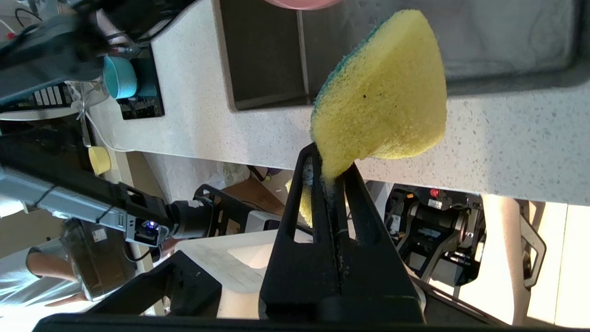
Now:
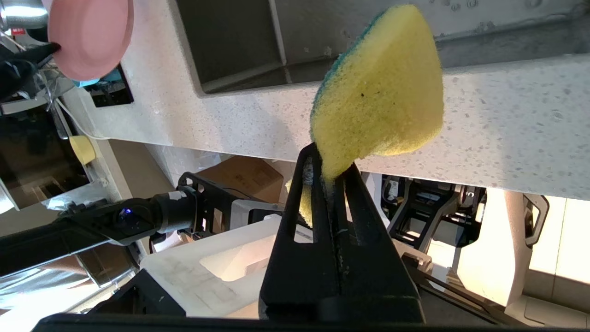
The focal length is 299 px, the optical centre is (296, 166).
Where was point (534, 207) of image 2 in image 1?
[532, 249]
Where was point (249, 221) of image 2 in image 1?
[264, 229]
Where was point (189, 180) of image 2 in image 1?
[206, 192]
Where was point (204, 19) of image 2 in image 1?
[244, 48]
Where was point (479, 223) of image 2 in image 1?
[478, 262]
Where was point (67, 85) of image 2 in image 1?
[98, 98]
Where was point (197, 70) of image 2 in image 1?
[233, 89]
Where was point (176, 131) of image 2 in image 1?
[203, 143]
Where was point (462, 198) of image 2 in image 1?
[462, 237]
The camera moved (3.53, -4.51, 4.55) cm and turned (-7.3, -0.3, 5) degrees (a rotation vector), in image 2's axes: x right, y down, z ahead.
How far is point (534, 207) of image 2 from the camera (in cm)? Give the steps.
Same point in image 1: (532, 249)
Lens distortion: small
Without the rotation = (532, 249) rotated by (7.3, 0.3, -5) degrees = (534, 189)
Shift in y = 189 − 207 = -18 px
Pixels from centre = 189 − 166 = 23 px
Depth = (focal length × move down − pixels from centre × move ahead) ÷ shift = (299 × (-4.51) − 23 × 4.55) ÷ (-18) = (-1348.49 − 104.65) ÷ (-18) = -1453.14 ÷ (-18) = 80.7 cm
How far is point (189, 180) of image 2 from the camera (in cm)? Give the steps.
Same point in image 1: (206, 192)
Lens distortion: small
Without the rotation = (206, 192) rotated by (7.3, 0.3, -5) degrees = (209, 161)
Shift in x = 209 − 189 = 20 px
Pixels from centre = 209 − 296 = -87 px
Depth = (focal length × move right − pixels from centre × move ahead) ÷ shift = (299 × 3.53 − (-87) × 4.55) ÷ 20 = (1055.47 − (-395.85)) ÷ 20 = 1451.32 ÷ 20 = 72.6 cm
